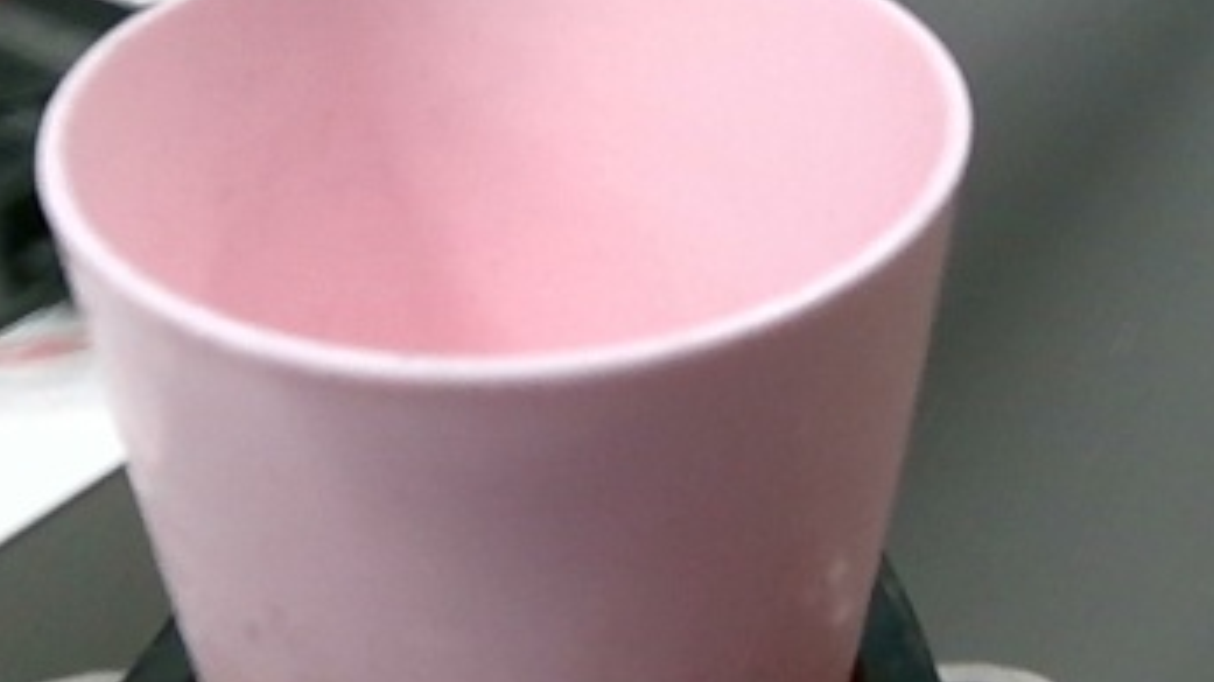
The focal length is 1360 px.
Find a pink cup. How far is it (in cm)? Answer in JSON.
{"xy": [505, 264], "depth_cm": 14.8}
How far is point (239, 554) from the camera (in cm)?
9.0
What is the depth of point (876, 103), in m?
0.118
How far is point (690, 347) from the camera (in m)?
0.078
